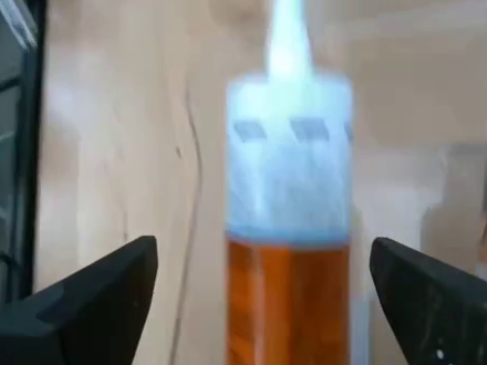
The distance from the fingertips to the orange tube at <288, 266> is 0.6 centimeters.
